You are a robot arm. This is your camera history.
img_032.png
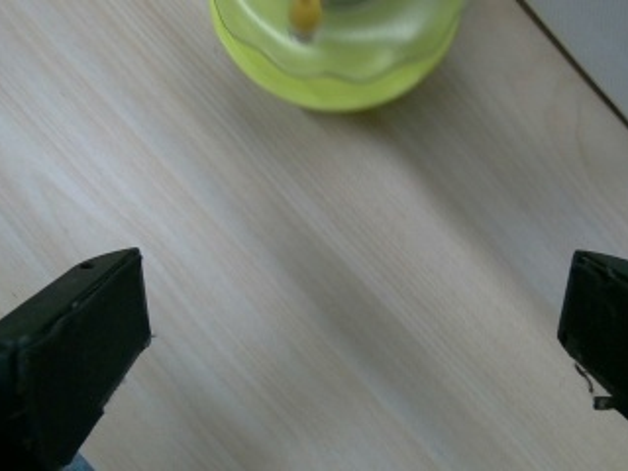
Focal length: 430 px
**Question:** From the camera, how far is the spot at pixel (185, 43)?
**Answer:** 17.9 cm

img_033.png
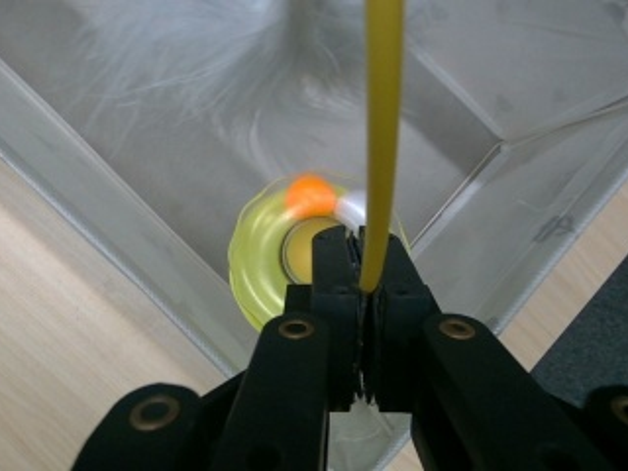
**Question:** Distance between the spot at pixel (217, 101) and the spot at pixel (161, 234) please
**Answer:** 12.8 cm

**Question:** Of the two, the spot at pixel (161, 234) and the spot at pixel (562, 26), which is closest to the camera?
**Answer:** the spot at pixel (562, 26)

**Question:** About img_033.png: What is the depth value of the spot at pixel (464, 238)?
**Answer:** 31.7 cm

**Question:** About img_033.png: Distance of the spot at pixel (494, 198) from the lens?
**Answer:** 33.0 cm

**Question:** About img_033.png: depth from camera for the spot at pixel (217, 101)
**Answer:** 37.9 cm

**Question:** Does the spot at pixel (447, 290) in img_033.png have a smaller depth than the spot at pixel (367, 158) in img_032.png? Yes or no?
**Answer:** no

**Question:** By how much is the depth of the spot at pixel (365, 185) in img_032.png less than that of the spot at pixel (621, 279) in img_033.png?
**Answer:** 93.8 cm

